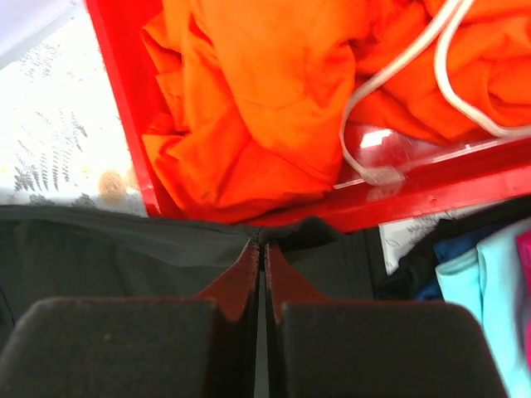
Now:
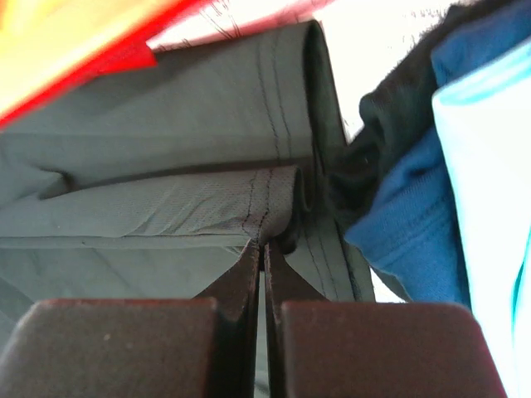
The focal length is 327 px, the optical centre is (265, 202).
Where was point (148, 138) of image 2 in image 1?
hidden
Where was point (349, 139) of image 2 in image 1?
[388, 273]
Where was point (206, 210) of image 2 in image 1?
hidden
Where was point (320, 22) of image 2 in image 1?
hidden
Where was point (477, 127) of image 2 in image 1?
[455, 283]
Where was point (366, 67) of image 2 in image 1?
[399, 238]
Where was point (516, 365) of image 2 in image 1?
out of view
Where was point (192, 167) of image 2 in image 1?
hidden
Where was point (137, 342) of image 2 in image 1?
on the gripper
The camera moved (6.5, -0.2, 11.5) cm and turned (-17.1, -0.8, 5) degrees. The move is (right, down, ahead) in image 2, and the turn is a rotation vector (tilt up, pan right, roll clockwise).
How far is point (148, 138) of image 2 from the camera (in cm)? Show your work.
Match in image 1: hidden, so can't triangulate
Depth ≈ 17.8 cm
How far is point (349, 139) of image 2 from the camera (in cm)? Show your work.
Match in image 1: (388, 273)
Lens distortion: small
With the camera's turn undone = (388, 273) rotated by (17.1, 0.8, -5) degrees = (393, 163)
Disparity in x = 393 - 349 = 44 px
Pixels from centre = 393 - 265 = 128 px
Depth = (focal length * move right - pixels from centre * move ahead) / disparity = (327 * 6.5 - 128 * 11.5) / 44 = (2125.5 - 1472) / 44 = 653.5 / 44 = 14.9 cm
